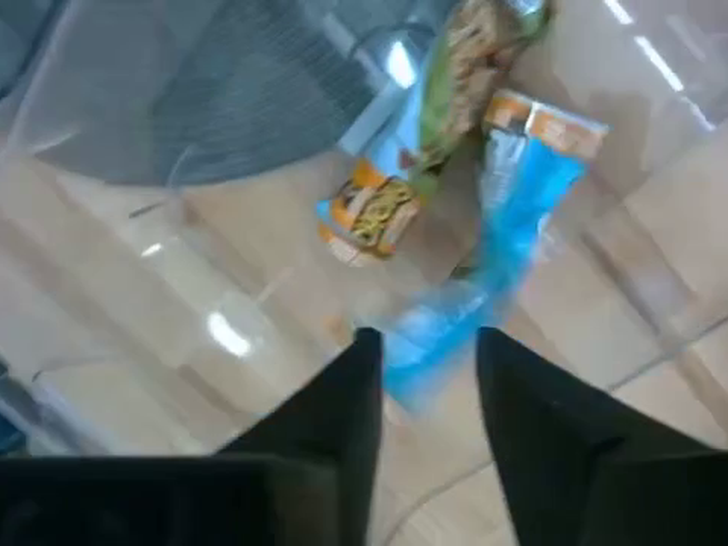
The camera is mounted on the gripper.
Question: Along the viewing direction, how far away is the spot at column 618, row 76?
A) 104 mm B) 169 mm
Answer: B

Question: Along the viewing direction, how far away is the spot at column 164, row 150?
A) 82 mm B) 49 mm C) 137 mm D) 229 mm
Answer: D

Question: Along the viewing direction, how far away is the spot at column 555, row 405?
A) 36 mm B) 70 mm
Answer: B

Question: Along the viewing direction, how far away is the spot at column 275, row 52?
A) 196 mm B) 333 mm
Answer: A

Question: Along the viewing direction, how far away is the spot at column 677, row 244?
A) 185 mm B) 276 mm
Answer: A

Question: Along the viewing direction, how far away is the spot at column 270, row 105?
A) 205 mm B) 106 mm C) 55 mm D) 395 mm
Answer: A

